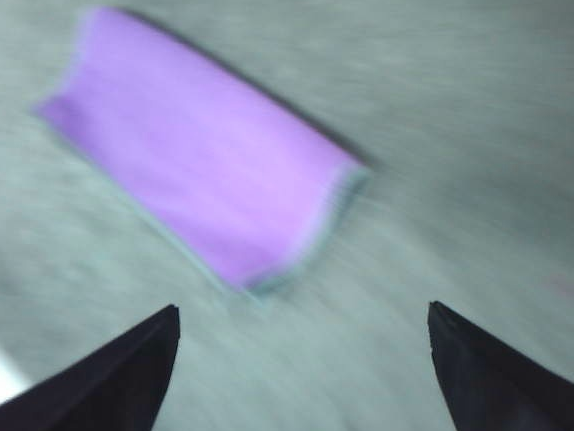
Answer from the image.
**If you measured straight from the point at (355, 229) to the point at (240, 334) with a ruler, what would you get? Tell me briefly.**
About 9.9 cm apart.

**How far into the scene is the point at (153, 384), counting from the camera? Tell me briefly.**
About 10.7 cm.

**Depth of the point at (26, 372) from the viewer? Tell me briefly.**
Approximately 36.5 cm.

